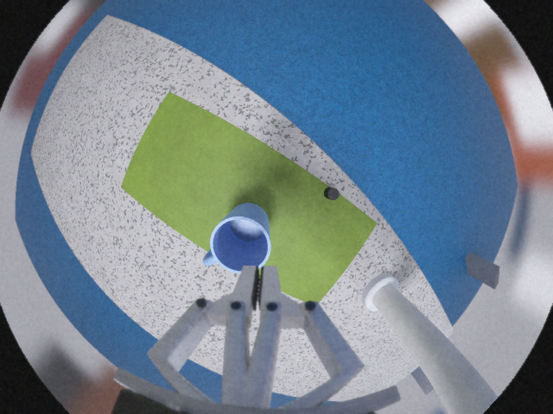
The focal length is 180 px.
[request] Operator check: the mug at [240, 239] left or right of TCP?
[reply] Left.
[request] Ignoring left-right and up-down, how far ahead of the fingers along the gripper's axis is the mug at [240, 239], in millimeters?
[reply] 174 millimeters.
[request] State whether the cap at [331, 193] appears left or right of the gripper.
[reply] Right.
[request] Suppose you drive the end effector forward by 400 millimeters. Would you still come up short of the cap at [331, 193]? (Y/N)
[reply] N.
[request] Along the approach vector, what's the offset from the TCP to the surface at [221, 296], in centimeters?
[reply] 15.5 centimeters.
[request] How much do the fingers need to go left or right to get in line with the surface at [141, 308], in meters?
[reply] Left 0.316 meters.
